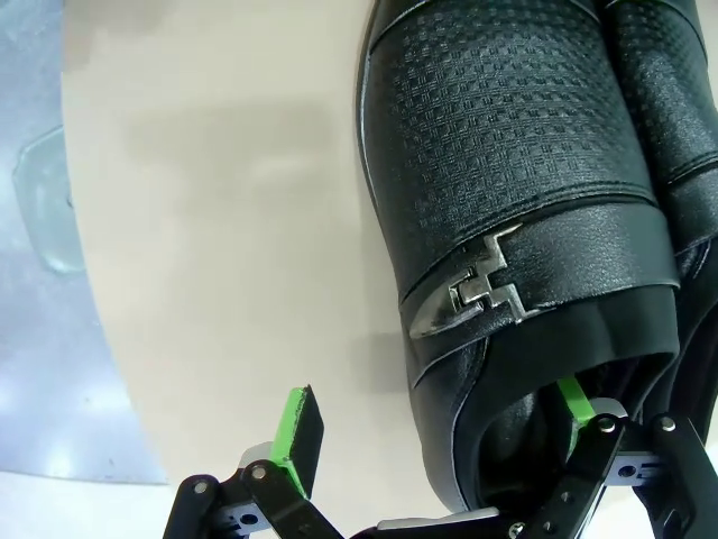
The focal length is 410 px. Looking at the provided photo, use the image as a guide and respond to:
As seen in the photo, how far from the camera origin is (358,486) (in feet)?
0.71

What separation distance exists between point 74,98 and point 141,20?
1.60 inches

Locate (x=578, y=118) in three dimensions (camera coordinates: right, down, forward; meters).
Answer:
(0.059, -0.043, 0.094)

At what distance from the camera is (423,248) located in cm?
11.6

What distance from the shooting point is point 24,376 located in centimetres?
105.8

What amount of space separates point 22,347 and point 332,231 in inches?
56.87

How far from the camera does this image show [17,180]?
2.769ft

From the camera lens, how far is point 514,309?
9.3 cm

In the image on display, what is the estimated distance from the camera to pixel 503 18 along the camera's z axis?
0.10 metres

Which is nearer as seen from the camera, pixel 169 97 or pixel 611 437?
pixel 611 437

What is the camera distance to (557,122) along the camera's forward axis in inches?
3.70

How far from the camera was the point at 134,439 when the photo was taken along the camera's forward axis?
1.22 metres

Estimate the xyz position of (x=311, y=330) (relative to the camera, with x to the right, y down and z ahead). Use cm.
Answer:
(-2.1, 2.4, 17.5)

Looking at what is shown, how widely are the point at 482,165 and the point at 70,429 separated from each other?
164.7 cm

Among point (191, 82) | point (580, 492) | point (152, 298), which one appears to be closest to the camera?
point (580, 492)

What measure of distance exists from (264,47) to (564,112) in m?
0.11

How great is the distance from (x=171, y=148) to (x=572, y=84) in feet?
0.46

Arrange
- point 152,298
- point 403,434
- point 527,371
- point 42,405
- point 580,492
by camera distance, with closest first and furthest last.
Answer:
point 580,492 → point 527,371 → point 152,298 → point 403,434 → point 42,405

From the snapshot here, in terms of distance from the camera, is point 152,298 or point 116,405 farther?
point 116,405

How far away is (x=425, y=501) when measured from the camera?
0.23 m

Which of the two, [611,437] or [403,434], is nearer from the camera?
[611,437]

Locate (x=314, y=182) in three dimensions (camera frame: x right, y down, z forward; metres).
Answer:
(-0.018, -0.036, 0.153)

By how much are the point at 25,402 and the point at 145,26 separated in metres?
1.62
